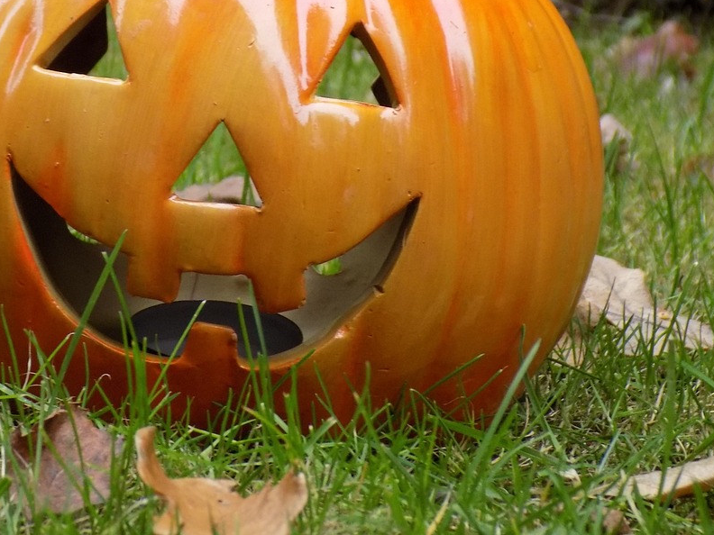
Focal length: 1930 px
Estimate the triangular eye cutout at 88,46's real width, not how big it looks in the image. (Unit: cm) 2.7 centimeters
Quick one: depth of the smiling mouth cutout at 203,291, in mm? 643 millimeters
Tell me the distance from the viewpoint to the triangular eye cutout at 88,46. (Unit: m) 0.649 meters
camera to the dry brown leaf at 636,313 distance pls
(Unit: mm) 669 millimeters
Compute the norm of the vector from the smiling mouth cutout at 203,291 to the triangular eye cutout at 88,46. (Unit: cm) 9.1 centimeters
